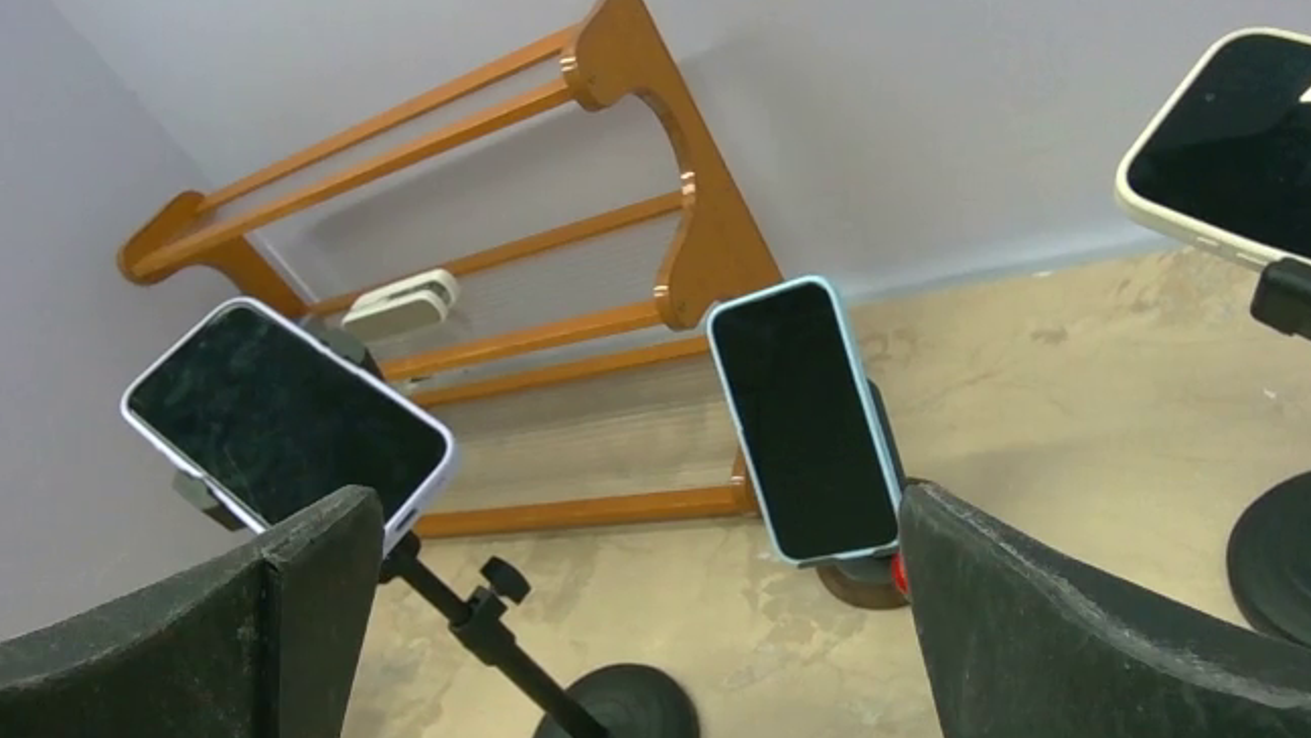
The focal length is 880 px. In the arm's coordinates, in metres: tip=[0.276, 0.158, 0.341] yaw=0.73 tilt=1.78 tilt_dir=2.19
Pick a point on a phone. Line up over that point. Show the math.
Phone: at (1309, 155)
Spot straight below the gripper: below the picture
Offset right in the picture ~ 0.176 m
Offset up in the picture ~ 0.139 m
Picture right, in the arm's axes = (cos(yaw), sin(yaw)) = (cos(0.73), sin(0.73)) = (0.745, 0.667)
Picture up, in the arm's axes = (-sin(yaw), cos(yaw)) = (-0.667, 0.745)
Move = offset right * picture right + offset up * picture up = 0.176 * (0.745, 0.667) + 0.139 * (-0.667, 0.745) = (0.038, 0.221) m
Goal = tip + move = (0.276, 0.158) + (0.038, 0.221) = (0.314, 0.379) m
Length of the move = sqrt(0.038**2 + 0.221**2) = 0.224 m
Already lined up (within 0.02 m)? 0.224 >= 0.02, so no
